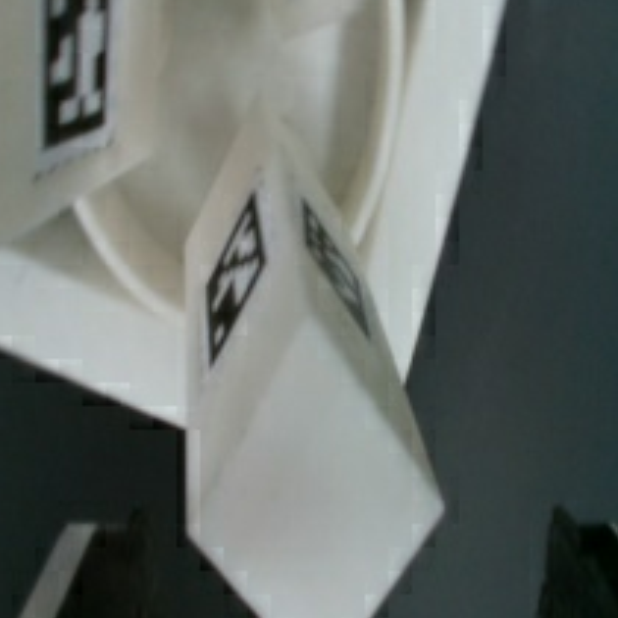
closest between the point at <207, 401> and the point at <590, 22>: point at <207, 401>
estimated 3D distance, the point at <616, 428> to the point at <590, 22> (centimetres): 10.0
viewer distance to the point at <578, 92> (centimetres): 16.0
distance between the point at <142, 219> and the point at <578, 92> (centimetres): 15.1
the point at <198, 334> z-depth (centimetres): 11.3
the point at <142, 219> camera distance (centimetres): 15.6
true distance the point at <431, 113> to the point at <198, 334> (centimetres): 7.3
